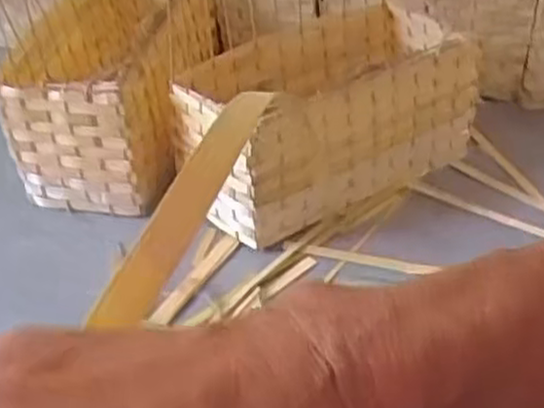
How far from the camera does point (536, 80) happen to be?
4.158ft

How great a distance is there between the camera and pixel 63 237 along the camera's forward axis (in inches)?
45.78

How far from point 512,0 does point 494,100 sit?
0.638 feet

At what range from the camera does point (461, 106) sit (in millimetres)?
1185

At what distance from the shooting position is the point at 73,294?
117.5 centimetres

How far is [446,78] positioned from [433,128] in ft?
0.245

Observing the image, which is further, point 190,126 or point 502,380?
point 190,126

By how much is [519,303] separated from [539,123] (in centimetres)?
113.0

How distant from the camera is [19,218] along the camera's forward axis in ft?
4.014

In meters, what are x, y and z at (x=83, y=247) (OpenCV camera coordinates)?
(-0.277, 0.065, 1.163)

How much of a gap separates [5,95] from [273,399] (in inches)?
40.97

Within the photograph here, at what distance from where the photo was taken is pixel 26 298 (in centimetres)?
118.3

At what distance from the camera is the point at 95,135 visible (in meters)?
1.111

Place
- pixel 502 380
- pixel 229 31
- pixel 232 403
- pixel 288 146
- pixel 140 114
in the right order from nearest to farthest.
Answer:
pixel 232 403 < pixel 502 380 < pixel 288 146 < pixel 140 114 < pixel 229 31

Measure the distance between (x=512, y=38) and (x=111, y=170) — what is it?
0.665 m

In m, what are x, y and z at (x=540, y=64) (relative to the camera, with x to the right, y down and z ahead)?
(0.437, -0.227, 1.248)

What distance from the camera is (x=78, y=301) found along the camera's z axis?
117.8 centimetres

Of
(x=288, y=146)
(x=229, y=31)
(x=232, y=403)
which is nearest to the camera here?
(x=232, y=403)

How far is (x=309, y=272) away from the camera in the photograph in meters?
1.050

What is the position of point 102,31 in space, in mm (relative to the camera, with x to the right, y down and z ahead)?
(-322, -328, 1522)

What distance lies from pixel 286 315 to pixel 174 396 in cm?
4.6

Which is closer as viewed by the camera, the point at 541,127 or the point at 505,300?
the point at 505,300

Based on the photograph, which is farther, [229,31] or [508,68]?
[229,31]
